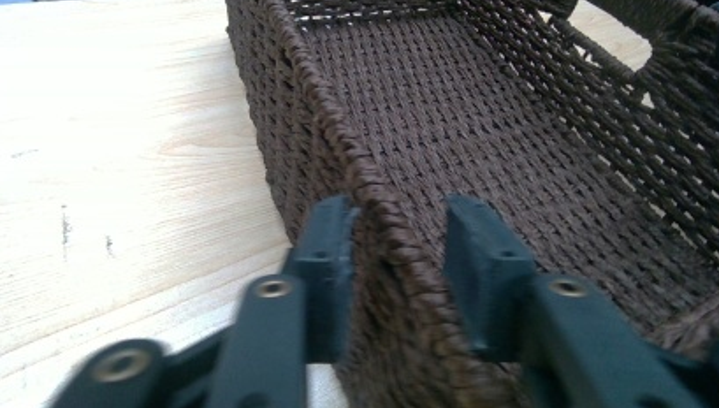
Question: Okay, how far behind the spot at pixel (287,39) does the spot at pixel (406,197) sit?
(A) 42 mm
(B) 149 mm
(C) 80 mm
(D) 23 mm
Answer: C

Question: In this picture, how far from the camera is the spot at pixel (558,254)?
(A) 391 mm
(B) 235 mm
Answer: B

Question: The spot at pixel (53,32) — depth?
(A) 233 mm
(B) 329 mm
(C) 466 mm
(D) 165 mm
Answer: B

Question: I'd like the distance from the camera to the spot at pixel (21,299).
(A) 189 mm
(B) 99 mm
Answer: A

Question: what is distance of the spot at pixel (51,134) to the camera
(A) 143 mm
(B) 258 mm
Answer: B

